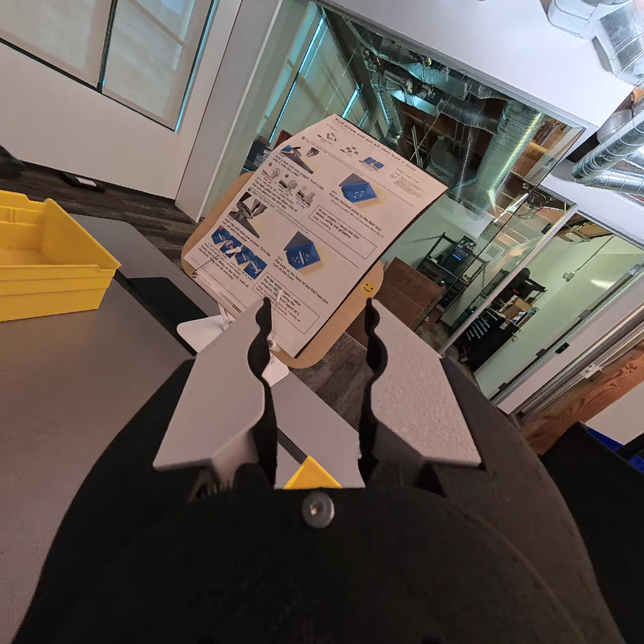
How far into the scene is the point at 21,433, counting from the camera? I need it in m. Return JSON. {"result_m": 0.30}
Of the two, the point at 467,147 and the point at 35,18, which one is farther back? Return JSON. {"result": "point at 467,147"}
Can you tell me whether the point at 214,621 or the point at 116,374 is closer to the camera? Return JSON. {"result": "point at 214,621"}
camera to the point at 398,97 longer than camera to the point at 384,110? Return JSON. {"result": false}
Let me check the distance from the point at 214,621 to the point at 398,97. I need it in m. Return JSON. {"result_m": 5.16}
